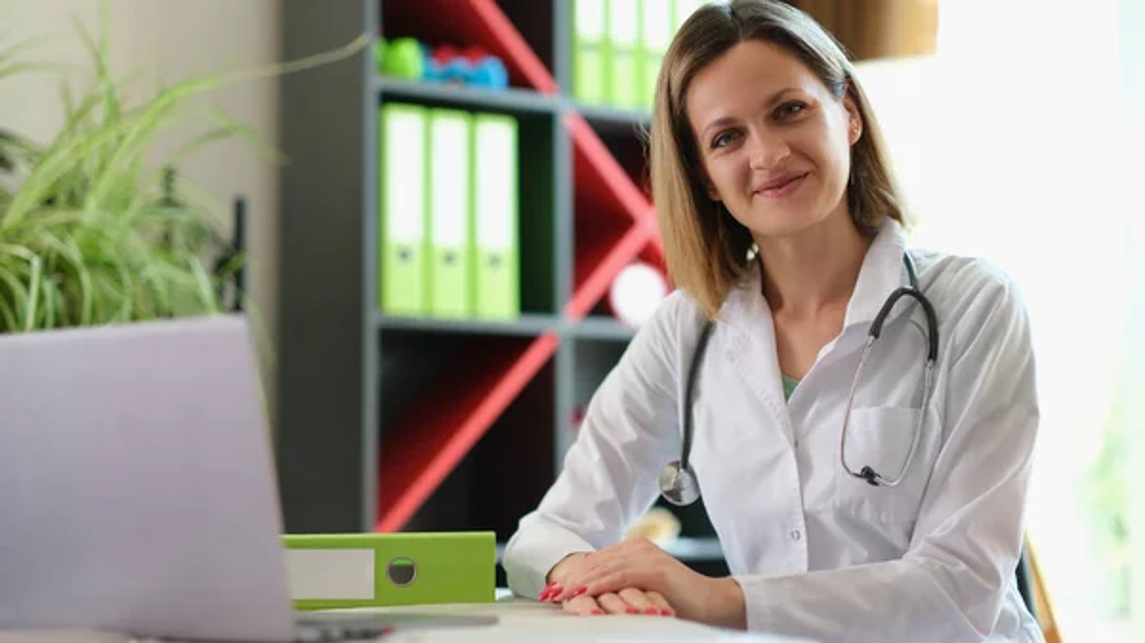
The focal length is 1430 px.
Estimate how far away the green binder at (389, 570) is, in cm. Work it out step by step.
Edge pixels: (287, 572), (495, 566)
Physical size ≈ 20.2 cm
Apparent size = √((495 - 287)² + (572 - 566)²) = 208 px
Distance from the camera = focal length · physical size / apparent size = 1430 · 20.2 / 208 = 138.9 cm
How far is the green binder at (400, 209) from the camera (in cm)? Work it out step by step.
Edge pixels: (403, 104), (403, 315)
Physical size ≈ 39.7 cm
Apparent size = 315 - 104 = 211 px
Distance from the camera = focal length · physical size / apparent size = 1430 · 39.7 / 211 = 269.1 cm
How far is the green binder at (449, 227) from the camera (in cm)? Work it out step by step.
Edge pixels: (449, 109), (449, 317)
Physical size ≈ 39.5 cm
Apparent size = 317 - 109 = 208 px
Distance from the camera = focal length · physical size / apparent size = 1430 · 39.5 / 208 = 271.6 cm
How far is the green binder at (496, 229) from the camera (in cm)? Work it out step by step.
Edge pixels: (495, 114), (496, 319)
Physical size ≈ 39.8 cm
Apparent size = √((496 - 495)² + (319 - 114)²) = 205 px
Distance from the camera = focal length · physical size / apparent size = 1430 · 39.8 / 205 = 277.6 cm
